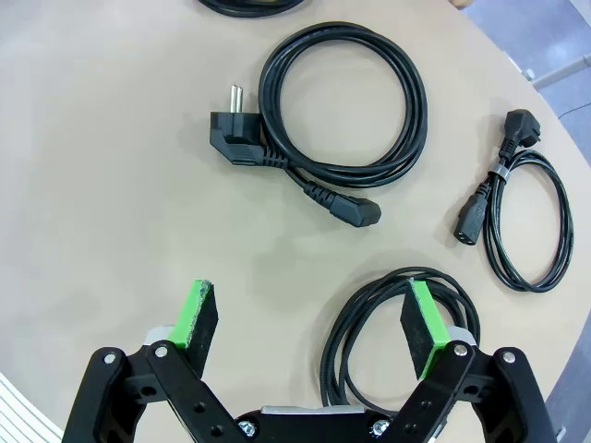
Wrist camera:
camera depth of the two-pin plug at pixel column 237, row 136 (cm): 22.0
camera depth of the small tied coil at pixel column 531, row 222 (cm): 29.5
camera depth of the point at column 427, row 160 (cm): 27.4
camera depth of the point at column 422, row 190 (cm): 27.2
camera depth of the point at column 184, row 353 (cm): 9.8
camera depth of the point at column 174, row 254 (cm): 23.7
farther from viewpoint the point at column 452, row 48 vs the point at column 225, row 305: point at column 452, row 48
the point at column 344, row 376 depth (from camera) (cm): 24.6
